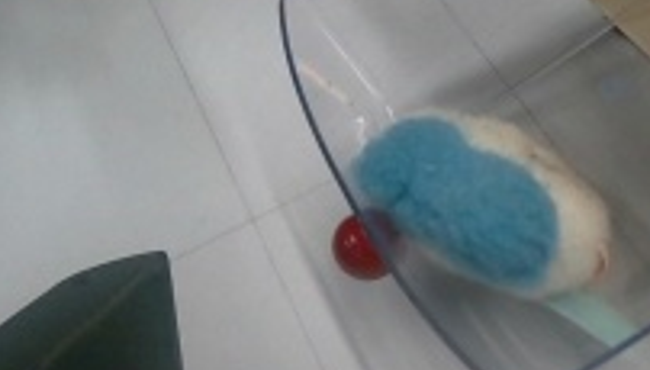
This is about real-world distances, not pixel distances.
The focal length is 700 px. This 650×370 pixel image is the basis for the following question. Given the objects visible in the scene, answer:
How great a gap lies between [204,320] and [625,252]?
0.121 metres

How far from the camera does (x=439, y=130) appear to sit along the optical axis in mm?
161

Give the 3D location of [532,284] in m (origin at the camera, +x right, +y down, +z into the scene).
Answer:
(0.045, 0.022, 0.146)

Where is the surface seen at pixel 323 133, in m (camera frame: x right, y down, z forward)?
(0.001, -0.016, 0.233)

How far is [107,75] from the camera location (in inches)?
10.67

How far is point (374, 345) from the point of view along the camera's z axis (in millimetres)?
189

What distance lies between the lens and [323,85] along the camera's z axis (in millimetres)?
244

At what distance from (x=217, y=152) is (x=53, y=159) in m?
0.058

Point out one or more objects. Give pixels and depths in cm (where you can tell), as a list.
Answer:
- pulled-out clear plastic drawer [423,43]
- small red round knob [362,242]: 16.5 cm

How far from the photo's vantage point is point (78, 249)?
9.20 inches

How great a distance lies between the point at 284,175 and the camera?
0.748 feet

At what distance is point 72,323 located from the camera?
0.075m

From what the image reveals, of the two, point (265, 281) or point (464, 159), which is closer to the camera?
point (464, 159)

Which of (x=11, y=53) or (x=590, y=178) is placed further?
(x=11, y=53)

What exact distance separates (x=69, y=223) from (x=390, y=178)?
12.7 cm

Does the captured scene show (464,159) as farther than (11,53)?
No

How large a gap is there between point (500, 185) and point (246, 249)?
9.4 centimetres

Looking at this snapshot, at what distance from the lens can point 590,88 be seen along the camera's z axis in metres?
0.215
